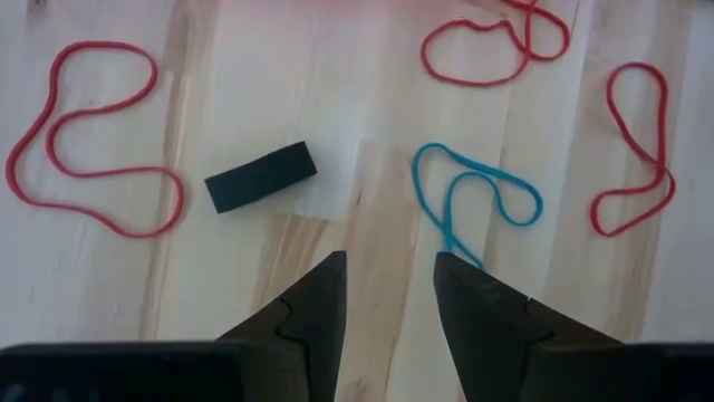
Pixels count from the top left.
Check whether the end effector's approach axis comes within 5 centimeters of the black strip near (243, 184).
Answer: No.
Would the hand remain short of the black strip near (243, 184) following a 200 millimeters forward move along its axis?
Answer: No.
